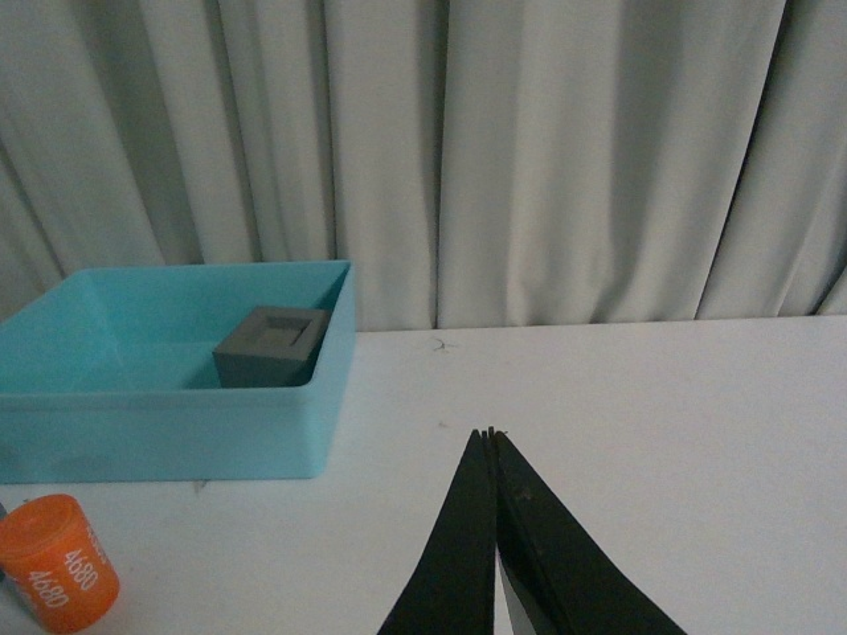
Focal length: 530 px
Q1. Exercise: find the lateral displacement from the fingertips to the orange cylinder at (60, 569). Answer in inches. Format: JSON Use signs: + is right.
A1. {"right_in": -9}

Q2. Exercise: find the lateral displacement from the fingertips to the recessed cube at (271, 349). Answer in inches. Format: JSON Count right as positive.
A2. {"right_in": -6}

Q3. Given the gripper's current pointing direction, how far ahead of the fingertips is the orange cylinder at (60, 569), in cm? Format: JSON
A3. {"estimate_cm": 12}

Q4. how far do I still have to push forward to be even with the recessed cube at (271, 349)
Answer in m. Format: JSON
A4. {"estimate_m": 0.32}

